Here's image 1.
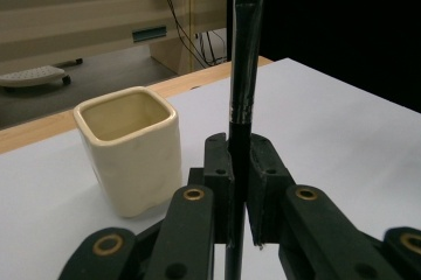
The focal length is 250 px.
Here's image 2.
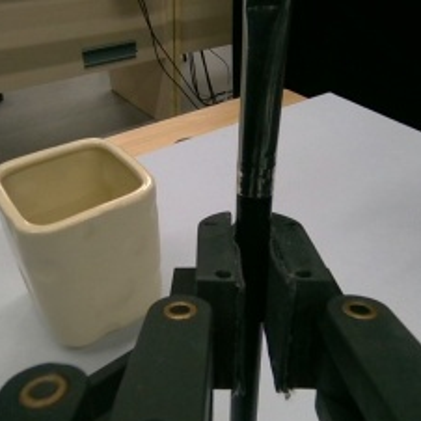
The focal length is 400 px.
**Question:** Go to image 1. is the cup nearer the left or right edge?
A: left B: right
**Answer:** A

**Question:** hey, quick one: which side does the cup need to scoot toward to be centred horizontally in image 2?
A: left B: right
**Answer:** B

